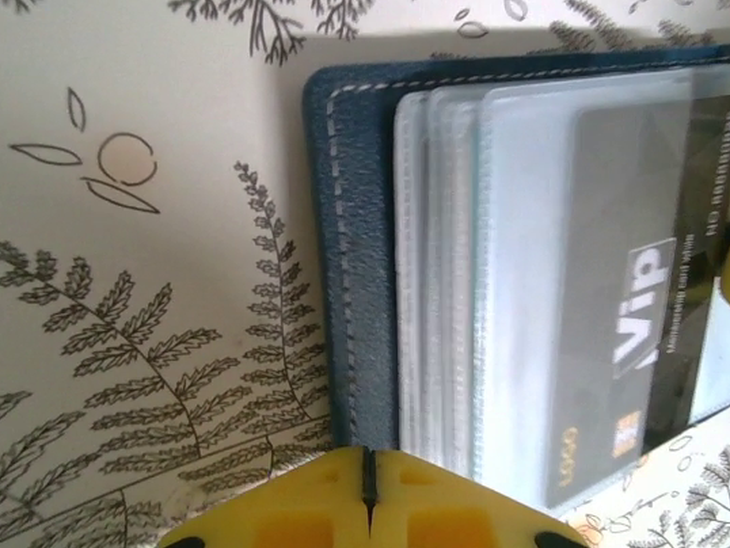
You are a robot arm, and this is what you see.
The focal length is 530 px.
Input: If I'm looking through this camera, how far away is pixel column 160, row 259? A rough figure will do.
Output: 8 cm.
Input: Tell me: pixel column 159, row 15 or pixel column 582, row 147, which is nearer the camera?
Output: Pixel column 159, row 15.
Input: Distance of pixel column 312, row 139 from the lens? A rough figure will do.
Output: 8 cm.
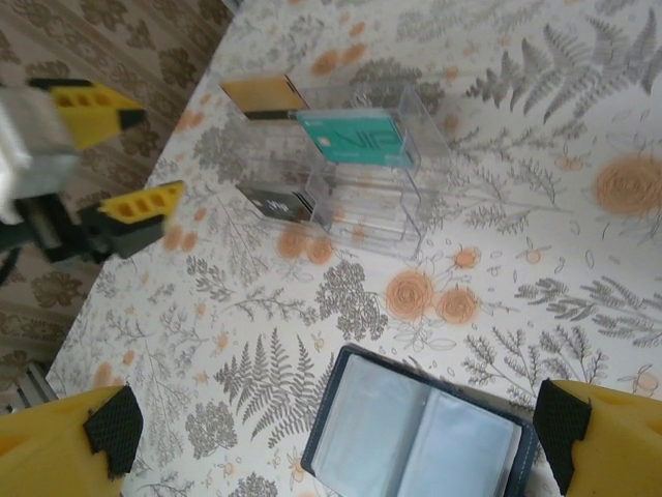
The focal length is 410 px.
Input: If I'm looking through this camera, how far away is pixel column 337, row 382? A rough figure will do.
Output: 33 cm.
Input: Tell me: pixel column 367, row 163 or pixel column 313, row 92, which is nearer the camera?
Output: Pixel column 367, row 163.
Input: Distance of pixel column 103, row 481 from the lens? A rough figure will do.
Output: 8 cm.
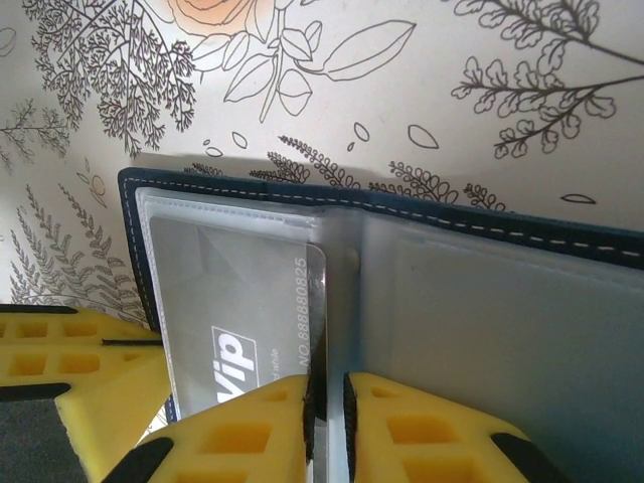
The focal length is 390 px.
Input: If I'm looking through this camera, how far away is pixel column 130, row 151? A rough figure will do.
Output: 13 cm.
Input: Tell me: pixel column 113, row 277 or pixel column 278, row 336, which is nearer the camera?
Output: Pixel column 278, row 336.
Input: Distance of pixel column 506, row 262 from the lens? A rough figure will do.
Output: 7 cm.
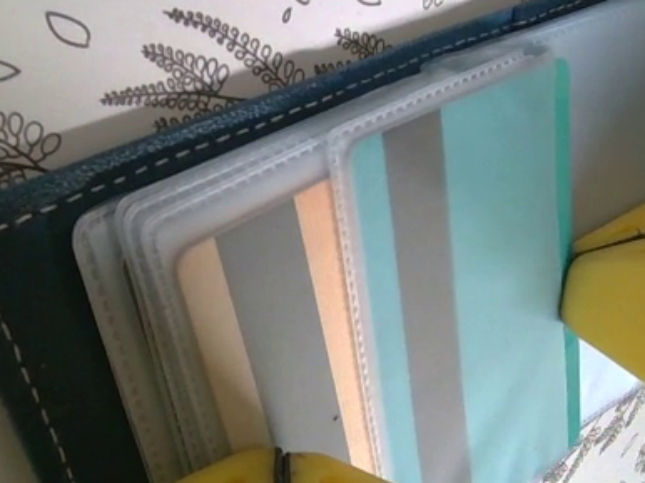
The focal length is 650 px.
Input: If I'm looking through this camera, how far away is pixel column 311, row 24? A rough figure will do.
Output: 10 cm.
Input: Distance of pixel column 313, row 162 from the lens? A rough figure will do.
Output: 9 cm.
